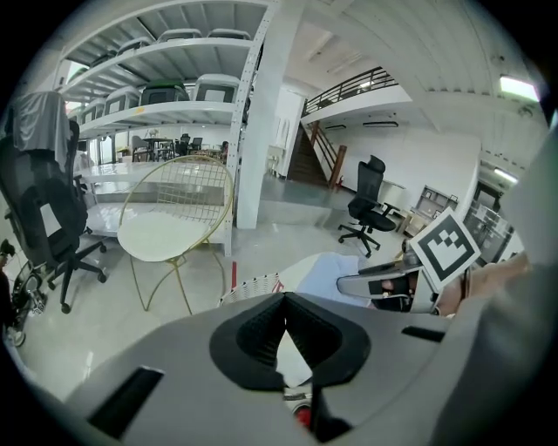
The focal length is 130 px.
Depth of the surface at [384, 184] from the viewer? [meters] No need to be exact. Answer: Approx. 2.97 m.
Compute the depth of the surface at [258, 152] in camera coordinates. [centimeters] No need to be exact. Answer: Approx. 106 cm.
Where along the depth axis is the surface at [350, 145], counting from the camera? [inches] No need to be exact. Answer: Approx. 162 in.
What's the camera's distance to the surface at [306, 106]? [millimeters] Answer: Approx. 5006 mm.
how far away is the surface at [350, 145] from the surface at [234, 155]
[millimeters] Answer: Approx. 5211 mm.
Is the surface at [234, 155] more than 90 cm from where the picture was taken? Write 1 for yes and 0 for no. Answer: 0
